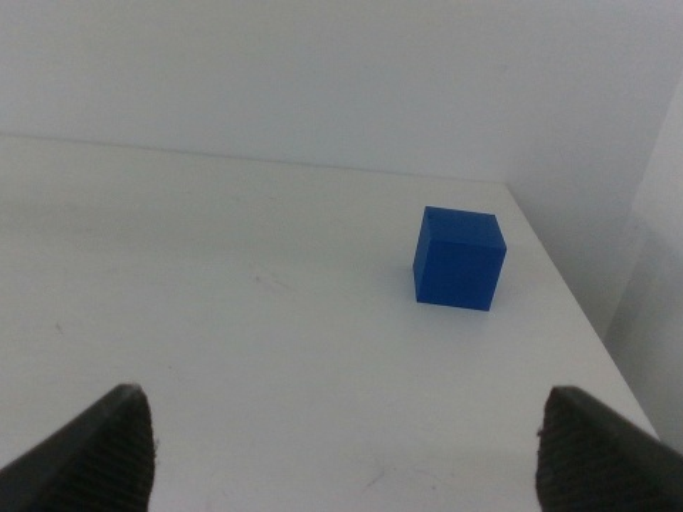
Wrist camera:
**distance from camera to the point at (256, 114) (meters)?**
0.632

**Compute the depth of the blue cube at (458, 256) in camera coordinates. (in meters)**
0.435

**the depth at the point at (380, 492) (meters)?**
0.310

